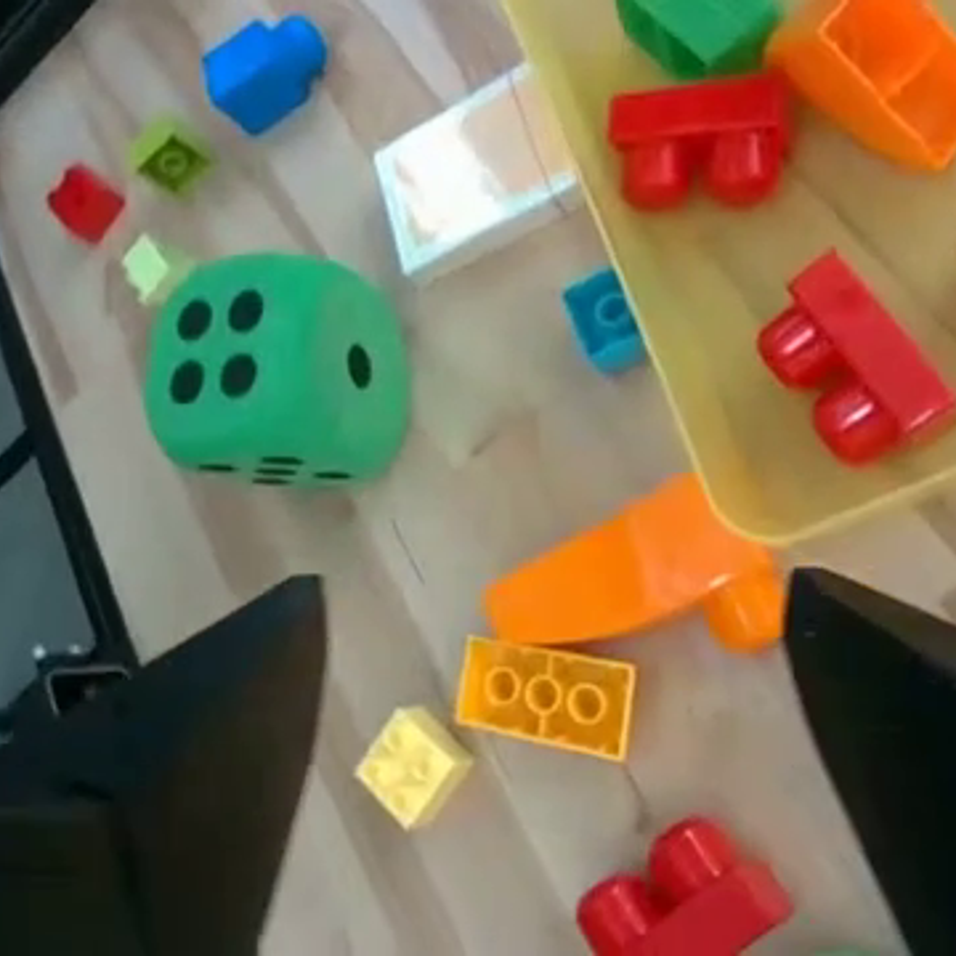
(1) Someone faces the lens and wants the red block located at x=705, y=128. Starting from the green die located at x=274, y=389, which way should they reach, their right or left?
Solution: left
(2) If you cut the picture in two and binned the half with the orange block located at x=659, y=561, which half, left or right, did you bin?
Solution: right
(3) Would packing the green die located at x=274, y=389 away shrink the tally of items right of the gripper in the camera's view?
Solution: no
